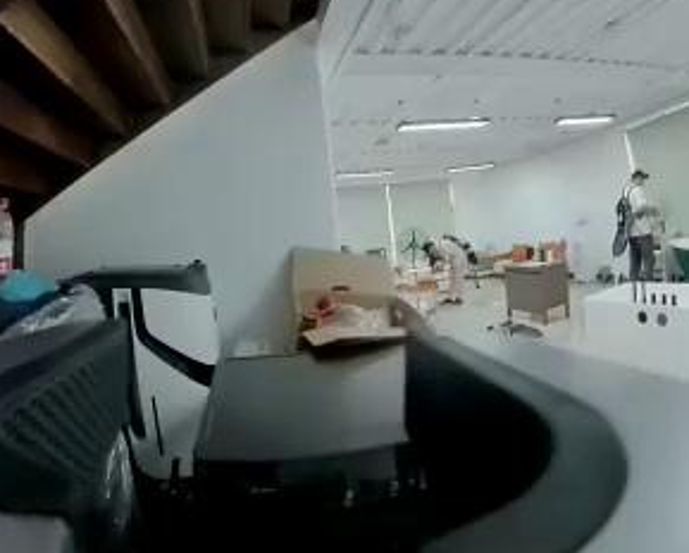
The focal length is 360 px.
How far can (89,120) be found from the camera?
1.21m

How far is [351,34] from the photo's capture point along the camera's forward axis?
1845mm

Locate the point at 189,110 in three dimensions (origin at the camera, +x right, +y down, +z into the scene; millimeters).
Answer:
(-826, -869, 1674)

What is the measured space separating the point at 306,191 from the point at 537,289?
13.338ft

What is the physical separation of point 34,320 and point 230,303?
1.37m

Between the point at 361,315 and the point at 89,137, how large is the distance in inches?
62.20

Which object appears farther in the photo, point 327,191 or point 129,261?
point 327,191

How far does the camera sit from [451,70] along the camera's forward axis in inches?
110.60

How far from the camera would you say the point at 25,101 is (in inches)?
34.36

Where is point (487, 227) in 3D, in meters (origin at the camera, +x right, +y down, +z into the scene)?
(2.416, -0.724, 6.160)

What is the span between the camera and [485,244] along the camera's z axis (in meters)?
6.42

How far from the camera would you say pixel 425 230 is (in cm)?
617.7

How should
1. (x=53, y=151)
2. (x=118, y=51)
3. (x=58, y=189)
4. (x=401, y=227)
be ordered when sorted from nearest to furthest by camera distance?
(x=118, y=51), (x=53, y=151), (x=58, y=189), (x=401, y=227)

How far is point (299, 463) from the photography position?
0.58m

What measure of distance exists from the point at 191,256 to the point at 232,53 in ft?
3.78

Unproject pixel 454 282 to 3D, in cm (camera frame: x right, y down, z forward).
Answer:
(186.8, 14.3, 647.0)

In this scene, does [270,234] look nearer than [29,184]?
No

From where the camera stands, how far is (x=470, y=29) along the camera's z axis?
2353 millimetres

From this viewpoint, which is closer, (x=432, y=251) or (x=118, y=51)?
(x=118, y=51)

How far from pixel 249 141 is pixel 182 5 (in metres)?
0.90

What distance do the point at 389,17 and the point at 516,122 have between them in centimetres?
303.7

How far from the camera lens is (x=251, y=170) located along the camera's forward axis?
185.5cm

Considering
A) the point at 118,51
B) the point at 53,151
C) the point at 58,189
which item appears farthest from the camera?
the point at 58,189
